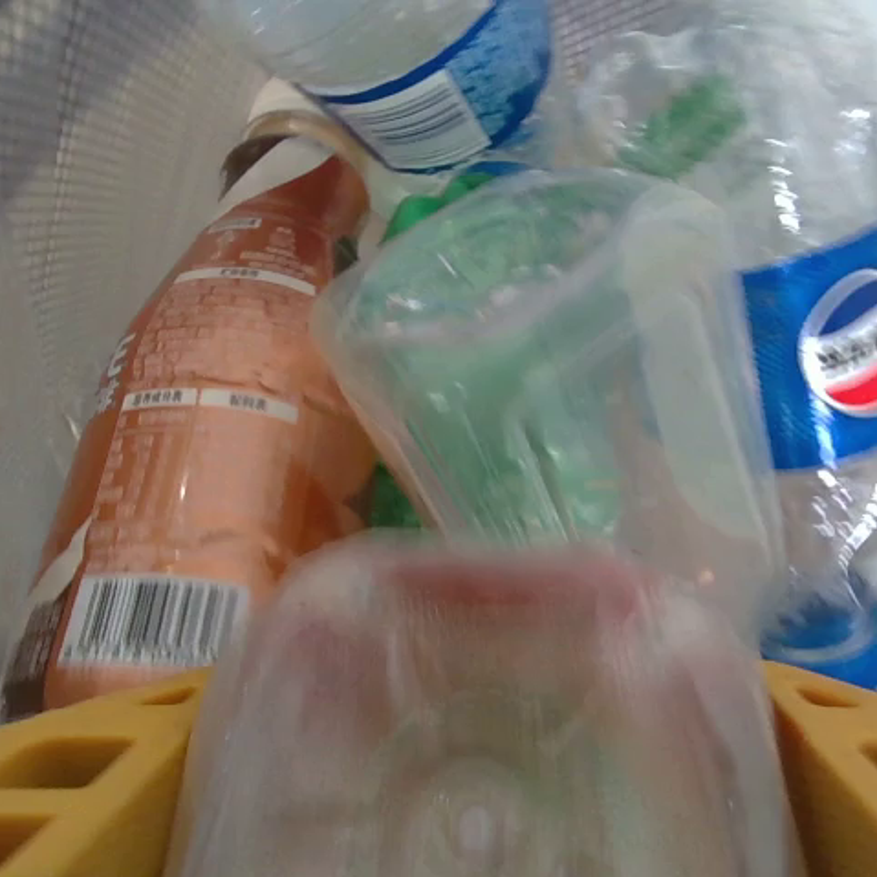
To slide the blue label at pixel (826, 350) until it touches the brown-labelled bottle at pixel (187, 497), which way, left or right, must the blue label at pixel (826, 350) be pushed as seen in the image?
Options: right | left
left
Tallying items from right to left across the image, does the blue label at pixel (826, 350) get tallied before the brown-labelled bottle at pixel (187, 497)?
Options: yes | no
yes
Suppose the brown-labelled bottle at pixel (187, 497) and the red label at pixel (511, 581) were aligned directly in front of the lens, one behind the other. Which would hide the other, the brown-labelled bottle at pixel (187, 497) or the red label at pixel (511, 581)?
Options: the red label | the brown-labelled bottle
the red label
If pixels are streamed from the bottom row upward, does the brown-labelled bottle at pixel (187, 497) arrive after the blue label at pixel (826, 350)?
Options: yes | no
no
